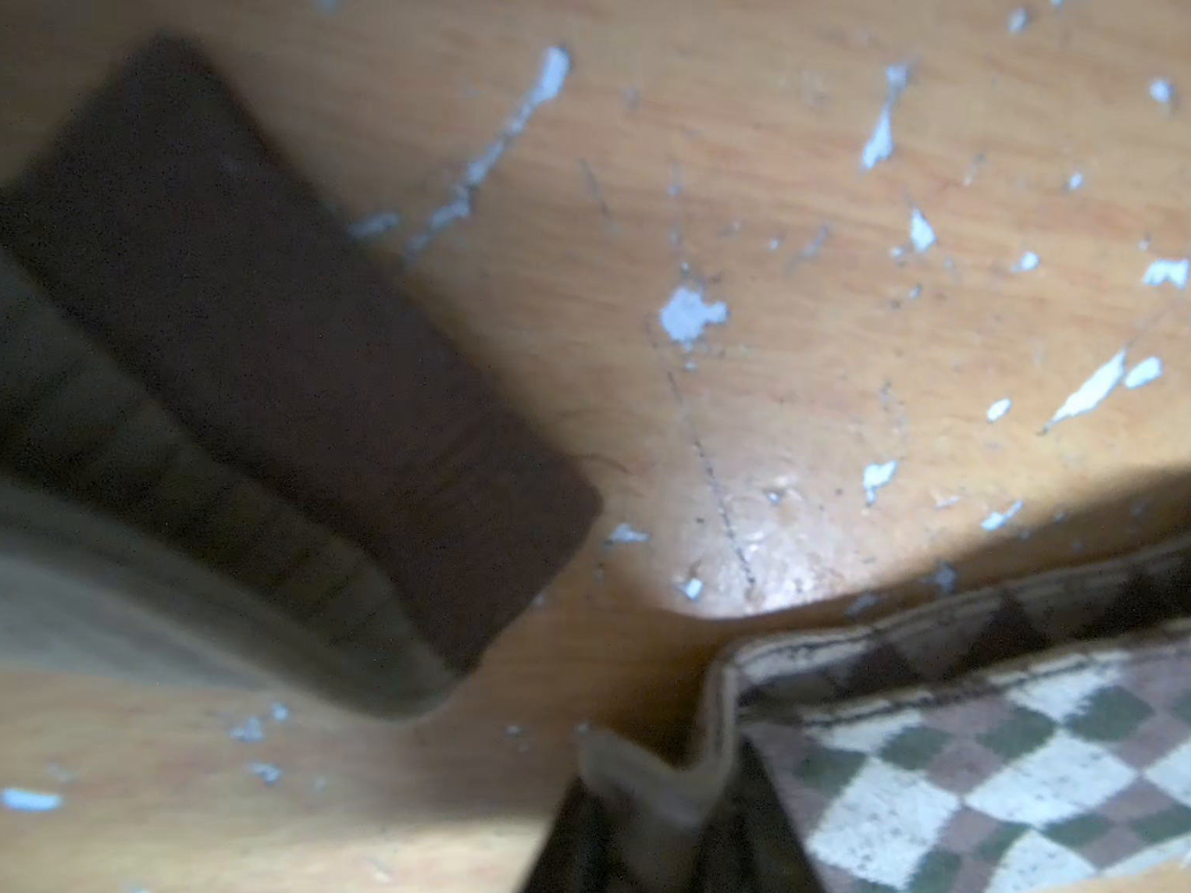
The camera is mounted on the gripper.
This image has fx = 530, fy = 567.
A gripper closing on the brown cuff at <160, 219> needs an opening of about 29mm.
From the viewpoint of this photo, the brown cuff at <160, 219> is 58mm away.
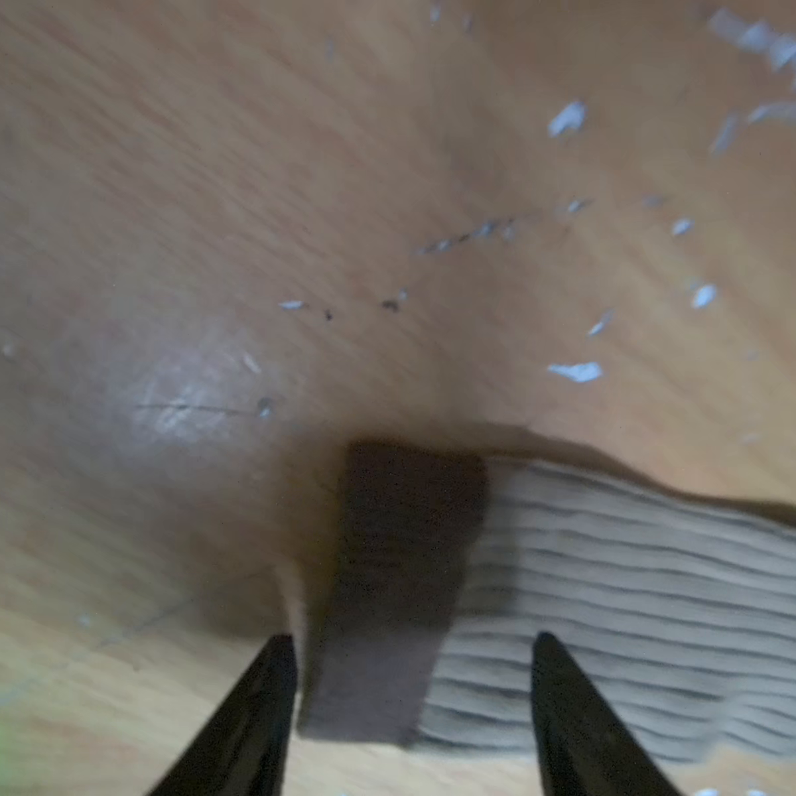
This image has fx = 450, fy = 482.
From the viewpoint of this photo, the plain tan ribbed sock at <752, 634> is 124mm away.
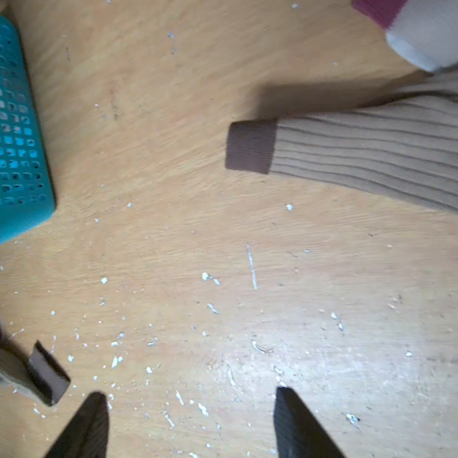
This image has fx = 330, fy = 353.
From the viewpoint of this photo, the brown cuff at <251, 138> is 197mm away.
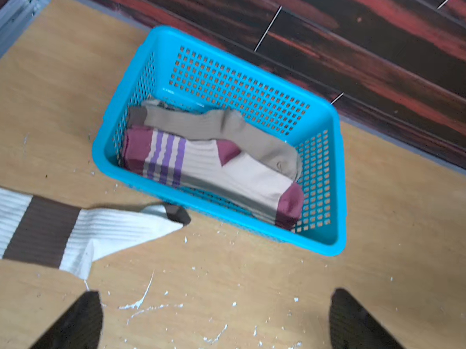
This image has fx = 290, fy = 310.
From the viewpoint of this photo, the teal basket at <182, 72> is 518mm away.
